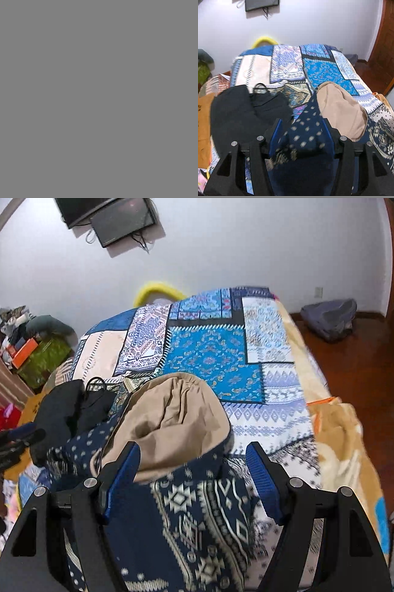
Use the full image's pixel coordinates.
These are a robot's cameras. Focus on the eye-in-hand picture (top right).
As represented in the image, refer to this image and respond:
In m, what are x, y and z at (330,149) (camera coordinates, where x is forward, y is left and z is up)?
(0.068, -0.030, -0.045)

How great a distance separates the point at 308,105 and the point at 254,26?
1178mm

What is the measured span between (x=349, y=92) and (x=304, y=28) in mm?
1093

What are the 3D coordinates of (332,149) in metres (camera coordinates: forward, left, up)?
(0.064, -0.030, -0.043)

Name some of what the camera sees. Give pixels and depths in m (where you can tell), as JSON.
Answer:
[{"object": "blue patchwork cover", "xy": [321, 72], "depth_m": 0.448}, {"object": "black garment", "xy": [241, 111], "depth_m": 0.228}, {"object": "wooden door", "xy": [392, 42]}, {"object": "beige garment", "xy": [341, 108], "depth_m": 0.219}]

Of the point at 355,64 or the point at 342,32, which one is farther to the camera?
the point at 355,64

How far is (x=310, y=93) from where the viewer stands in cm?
30.5

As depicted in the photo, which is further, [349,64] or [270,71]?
[349,64]

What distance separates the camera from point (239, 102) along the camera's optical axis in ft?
0.854

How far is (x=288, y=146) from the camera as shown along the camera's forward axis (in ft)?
0.563

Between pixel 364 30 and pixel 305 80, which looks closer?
pixel 305 80

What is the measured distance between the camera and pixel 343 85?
40.8cm

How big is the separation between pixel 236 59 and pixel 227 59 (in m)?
0.961

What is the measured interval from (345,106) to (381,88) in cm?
165.5

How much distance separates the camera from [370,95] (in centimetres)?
34.7

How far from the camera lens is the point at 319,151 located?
164 millimetres

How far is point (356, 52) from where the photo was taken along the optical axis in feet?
4.625

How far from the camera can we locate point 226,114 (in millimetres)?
215
